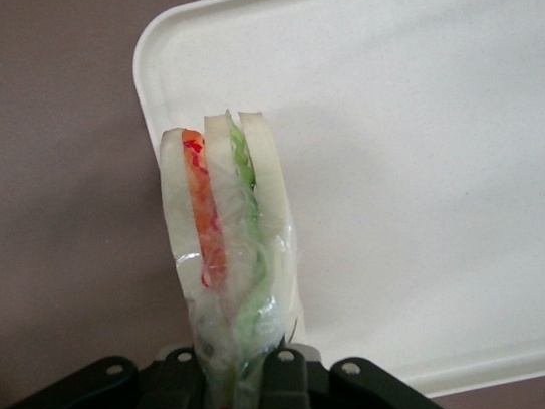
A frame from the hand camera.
the surface at (x=231, y=346) depth = 12.4 cm.
lens-to-plastic-wrapped sandwich seen at (x=228, y=246) distance = 14.0 cm.
farther object (the surface at (x=1, y=72) | the surface at (x=226, y=396)) = The surface at (x=1, y=72).
estimated depth of the surface at (x=412, y=29) = 21.6 cm.
